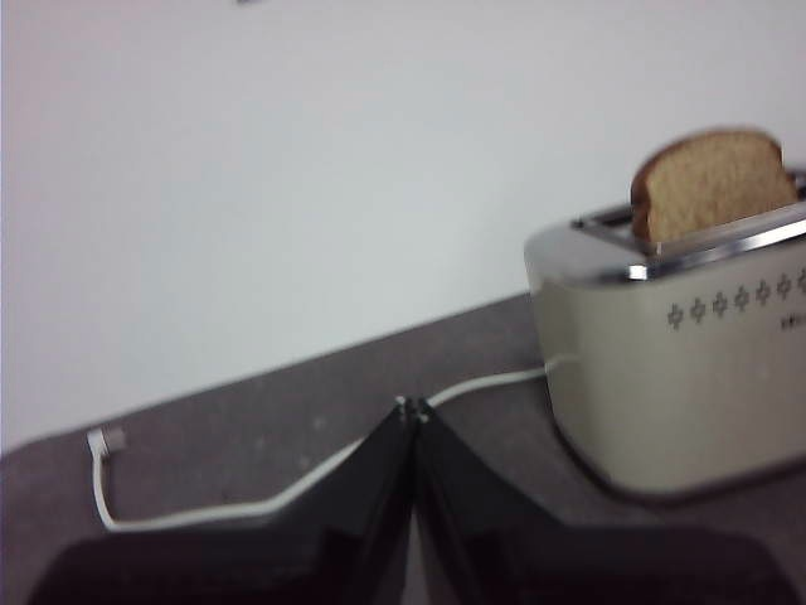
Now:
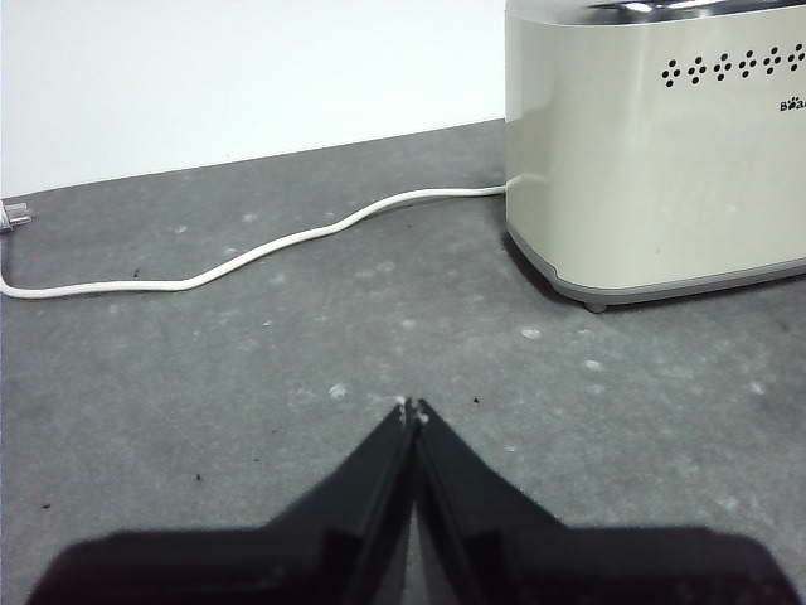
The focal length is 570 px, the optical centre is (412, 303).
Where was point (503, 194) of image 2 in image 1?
[544, 379]
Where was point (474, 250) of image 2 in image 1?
[528, 444]
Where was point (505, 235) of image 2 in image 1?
[555, 427]
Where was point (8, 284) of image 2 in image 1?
[112, 518]
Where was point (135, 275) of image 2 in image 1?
[224, 498]
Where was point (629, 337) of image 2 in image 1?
hidden
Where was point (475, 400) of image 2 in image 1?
out of view
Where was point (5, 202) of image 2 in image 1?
[103, 428]
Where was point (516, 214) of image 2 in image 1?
[563, 415]
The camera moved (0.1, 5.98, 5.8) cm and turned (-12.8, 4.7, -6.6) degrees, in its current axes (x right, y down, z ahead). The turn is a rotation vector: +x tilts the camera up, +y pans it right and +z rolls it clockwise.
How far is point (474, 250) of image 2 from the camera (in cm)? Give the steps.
In image 1: (528, 444)
Lens distortion: small
Corrected for the turn = (528, 444) rotated by (12.8, -4.7, 6.6) degrees = (468, 322)
Parallax in y = 322 − 250 = 72 px
Pixels from centre = 322 − 303 = 19 px
Depth = (focal length × move down − pixels from centre × move ahead) ÷ parallax = (570 × 5.98 − 19 × 5.8) ÷ 72 = (3408.6 − 110.2) ÷ 72 = 3298.4 ÷ 72 = 45.8 cm
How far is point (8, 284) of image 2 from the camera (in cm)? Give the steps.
In image 1: (112, 518)
Lens distortion: small
Corrected for the turn = (112, 518) rotated by (12.8, -4.7, 6.6) degrees = (51, 351)
Parallax in y = 351 − 284 = 67 px
Pixels from centre = 351 − 303 = 48 px
Depth = (focal length × move down − pixels from centre × move ahead) ÷ parallax = (570 × 5.98 − 48 × 5.8) ÷ 67 = (3408.6 − 278.4) ÷ 67 = 3130.2 ÷ 67 = 46.7 cm
